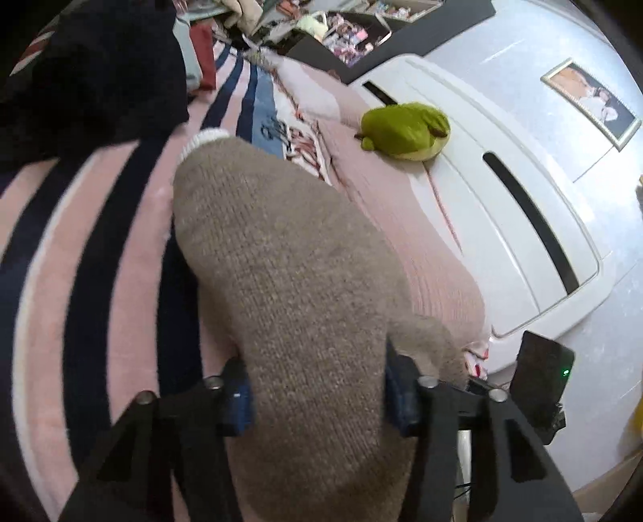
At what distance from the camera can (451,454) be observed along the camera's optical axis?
0.04 meters

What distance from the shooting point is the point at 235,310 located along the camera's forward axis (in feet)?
0.33

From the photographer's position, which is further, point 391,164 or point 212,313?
point 391,164

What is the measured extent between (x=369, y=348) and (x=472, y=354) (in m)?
0.57

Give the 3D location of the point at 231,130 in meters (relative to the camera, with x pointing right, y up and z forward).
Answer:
(-0.146, 0.232, 0.339)

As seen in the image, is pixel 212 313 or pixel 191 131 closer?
pixel 212 313

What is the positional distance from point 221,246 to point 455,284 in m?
0.40

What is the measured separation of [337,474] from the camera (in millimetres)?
74

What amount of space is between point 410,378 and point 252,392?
0.06 m

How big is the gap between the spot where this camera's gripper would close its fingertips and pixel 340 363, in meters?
0.04

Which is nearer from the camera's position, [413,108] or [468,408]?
[468,408]

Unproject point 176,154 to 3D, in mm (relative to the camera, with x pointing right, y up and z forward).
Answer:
(-167, 136, 227)

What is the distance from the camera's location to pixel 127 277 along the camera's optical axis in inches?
5.30

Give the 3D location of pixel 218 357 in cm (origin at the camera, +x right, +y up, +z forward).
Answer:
(-7.2, -6.1, 15.8)

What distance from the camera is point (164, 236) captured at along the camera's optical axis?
174mm

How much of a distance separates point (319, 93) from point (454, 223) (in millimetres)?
620

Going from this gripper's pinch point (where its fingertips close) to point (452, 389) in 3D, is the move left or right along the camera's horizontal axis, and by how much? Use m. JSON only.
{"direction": "right", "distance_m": 0.048}

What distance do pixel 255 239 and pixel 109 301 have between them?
0.12 meters

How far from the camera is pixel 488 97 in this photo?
0.71m

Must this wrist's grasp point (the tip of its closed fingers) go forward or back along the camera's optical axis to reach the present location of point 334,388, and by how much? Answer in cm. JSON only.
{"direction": "back", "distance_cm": 4.3}

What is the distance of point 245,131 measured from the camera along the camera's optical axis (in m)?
0.37

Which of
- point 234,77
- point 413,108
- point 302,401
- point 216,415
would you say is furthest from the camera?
point 413,108

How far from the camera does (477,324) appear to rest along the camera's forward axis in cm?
39.7

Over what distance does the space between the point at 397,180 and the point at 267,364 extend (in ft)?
1.97

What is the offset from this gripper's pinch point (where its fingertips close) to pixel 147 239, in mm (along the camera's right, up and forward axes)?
(-137, 60, 30)

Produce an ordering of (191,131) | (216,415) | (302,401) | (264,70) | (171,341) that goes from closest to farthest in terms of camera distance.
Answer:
(216,415)
(302,401)
(171,341)
(191,131)
(264,70)

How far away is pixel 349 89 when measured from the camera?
0.92 meters
